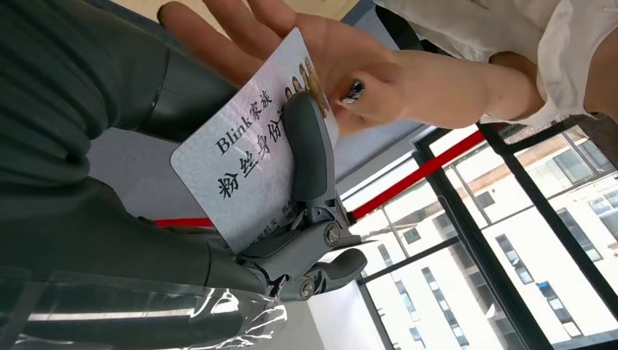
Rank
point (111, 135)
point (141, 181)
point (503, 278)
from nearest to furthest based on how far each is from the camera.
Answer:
point (111, 135), point (141, 181), point (503, 278)

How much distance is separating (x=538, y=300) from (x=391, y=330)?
154.3cm

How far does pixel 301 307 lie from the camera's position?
3.015m

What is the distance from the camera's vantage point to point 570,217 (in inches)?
107.22

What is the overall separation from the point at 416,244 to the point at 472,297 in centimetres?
76.5

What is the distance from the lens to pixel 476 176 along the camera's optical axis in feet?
10.816

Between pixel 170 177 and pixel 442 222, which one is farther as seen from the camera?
pixel 442 222

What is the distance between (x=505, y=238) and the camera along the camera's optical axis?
301.1cm

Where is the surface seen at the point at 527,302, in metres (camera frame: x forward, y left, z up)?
(2.805, -1.986, -1.111)

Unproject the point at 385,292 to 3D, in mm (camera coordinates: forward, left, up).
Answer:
(3748, -931, -1359)

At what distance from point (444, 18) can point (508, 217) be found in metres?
2.956

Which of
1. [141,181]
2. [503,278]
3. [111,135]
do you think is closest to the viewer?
[111,135]

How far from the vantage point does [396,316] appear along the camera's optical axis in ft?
11.875

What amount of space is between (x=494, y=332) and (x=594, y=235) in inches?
48.41

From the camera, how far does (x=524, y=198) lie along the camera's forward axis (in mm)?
2995

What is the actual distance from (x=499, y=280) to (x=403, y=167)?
1507 millimetres

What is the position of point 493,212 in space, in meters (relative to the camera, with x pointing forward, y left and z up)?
(3.139, -1.861, -0.335)

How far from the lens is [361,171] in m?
3.737

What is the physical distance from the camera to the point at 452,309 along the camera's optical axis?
3261 mm

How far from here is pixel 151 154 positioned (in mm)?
1925

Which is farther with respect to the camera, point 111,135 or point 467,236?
point 467,236

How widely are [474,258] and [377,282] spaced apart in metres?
1.212

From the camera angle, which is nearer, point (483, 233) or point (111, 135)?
point (111, 135)
